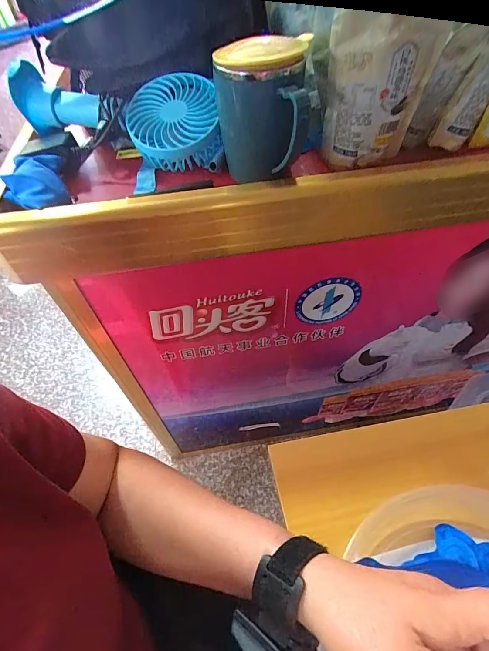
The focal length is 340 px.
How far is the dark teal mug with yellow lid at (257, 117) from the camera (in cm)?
31.9
